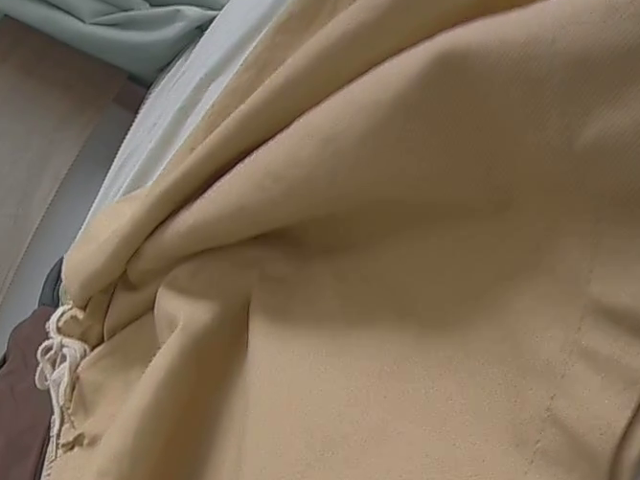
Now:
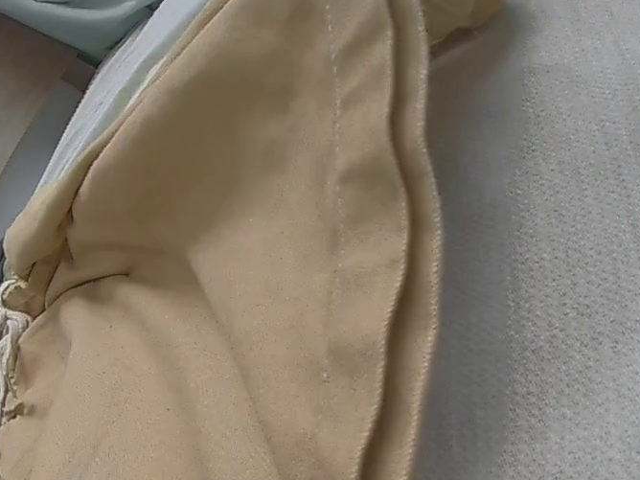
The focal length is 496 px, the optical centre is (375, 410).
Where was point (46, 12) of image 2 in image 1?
[96, 35]
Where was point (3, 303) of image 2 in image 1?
[58, 330]
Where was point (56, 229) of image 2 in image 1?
[120, 257]
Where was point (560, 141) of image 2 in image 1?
out of view
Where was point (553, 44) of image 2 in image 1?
out of view
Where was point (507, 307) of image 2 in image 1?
out of view
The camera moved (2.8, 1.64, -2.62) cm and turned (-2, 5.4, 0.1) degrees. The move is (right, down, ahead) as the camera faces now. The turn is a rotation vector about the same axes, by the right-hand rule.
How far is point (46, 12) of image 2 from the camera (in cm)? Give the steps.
Same point in image 1: (96, 35)
Lens distortion: too large to triangulate
Estimated depth ≈ 83.9 cm
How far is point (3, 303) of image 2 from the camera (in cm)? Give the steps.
Same point in image 1: (58, 330)
Lens distortion: too large to triangulate
Estimated depth ≈ 36.1 cm
